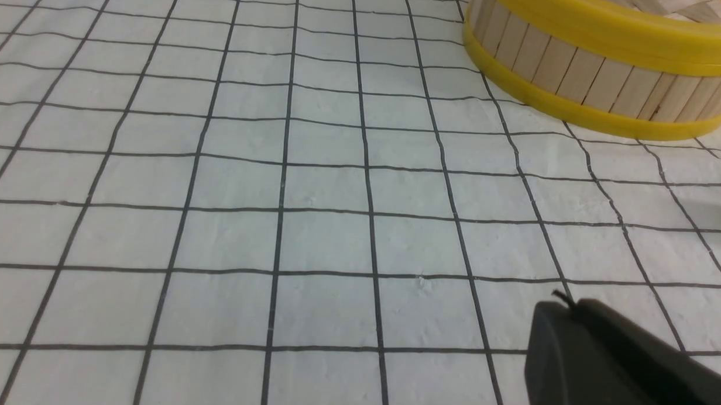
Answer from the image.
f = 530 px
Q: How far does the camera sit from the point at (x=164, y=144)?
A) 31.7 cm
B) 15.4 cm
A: A) 31.7 cm
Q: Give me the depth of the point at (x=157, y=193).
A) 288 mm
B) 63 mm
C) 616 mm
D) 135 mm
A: A) 288 mm
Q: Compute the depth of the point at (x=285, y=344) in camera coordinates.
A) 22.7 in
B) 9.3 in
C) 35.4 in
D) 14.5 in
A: B) 9.3 in
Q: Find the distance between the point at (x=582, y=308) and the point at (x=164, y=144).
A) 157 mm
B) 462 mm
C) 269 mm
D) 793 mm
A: C) 269 mm
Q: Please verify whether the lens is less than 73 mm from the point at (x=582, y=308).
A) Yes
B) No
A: B) No
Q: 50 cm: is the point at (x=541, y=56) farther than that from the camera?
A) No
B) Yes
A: A) No
